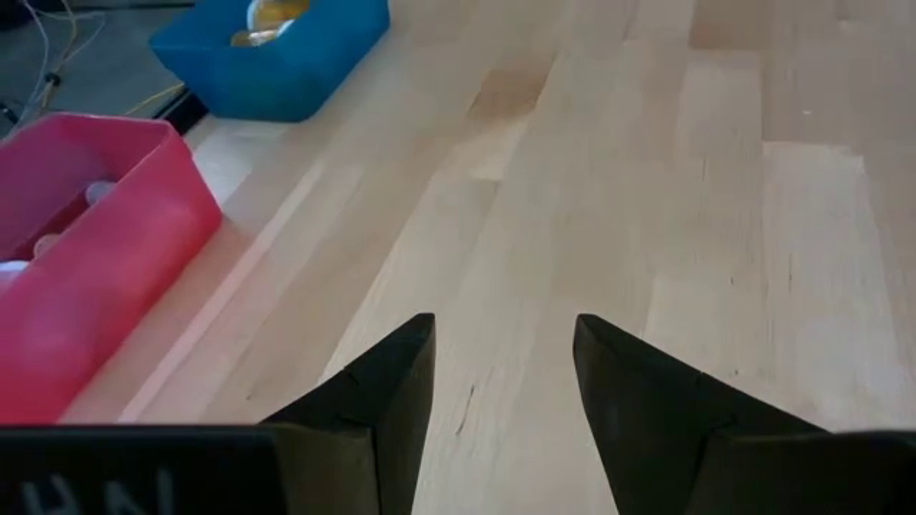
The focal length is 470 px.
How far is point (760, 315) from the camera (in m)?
0.209
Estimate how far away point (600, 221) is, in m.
0.259
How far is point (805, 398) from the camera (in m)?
0.184
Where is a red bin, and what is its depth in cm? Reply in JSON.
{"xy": [86, 272], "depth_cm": 23.4}
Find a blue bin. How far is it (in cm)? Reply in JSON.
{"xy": [286, 57], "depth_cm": 33.3}
